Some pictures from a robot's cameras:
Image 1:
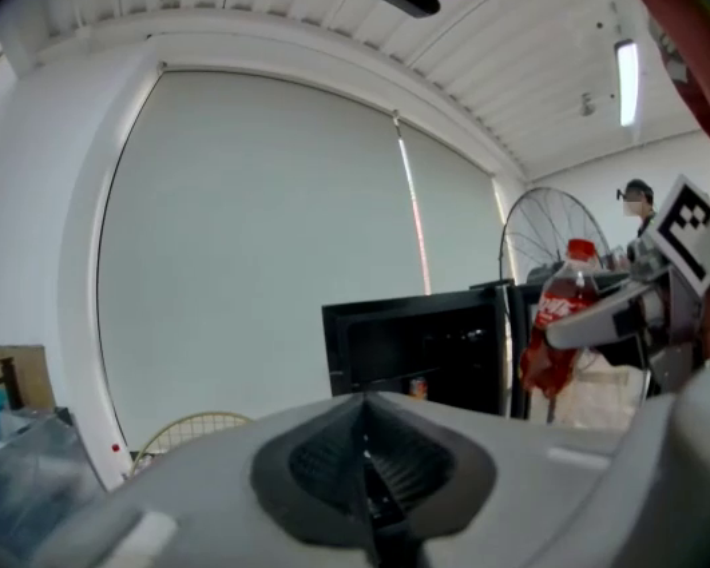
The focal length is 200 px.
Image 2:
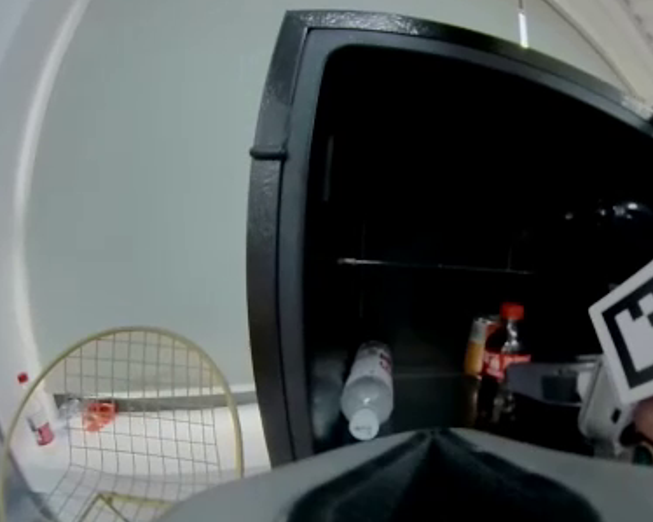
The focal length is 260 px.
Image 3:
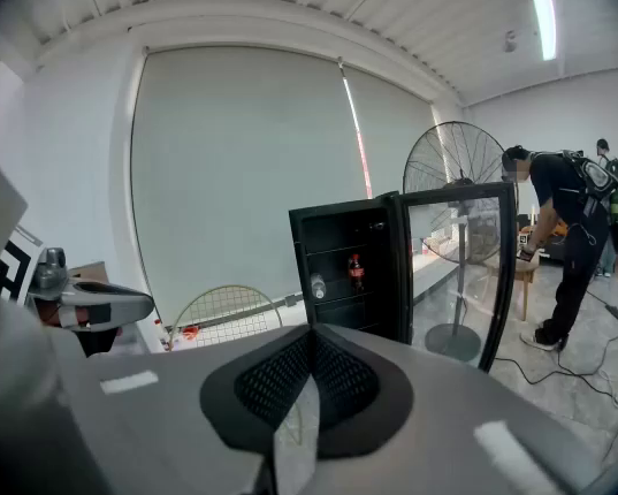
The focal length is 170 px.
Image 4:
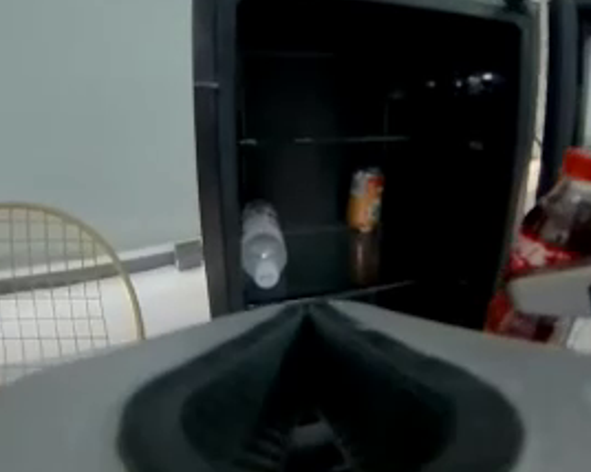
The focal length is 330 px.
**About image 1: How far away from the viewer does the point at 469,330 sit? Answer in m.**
0.428 m

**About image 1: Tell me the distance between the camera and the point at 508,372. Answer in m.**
0.356 m

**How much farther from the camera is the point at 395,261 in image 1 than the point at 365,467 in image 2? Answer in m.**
1.160 m

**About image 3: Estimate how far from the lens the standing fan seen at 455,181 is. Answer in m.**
0.770 m

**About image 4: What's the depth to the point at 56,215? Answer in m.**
0.566 m

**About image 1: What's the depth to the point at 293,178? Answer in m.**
0.971 m

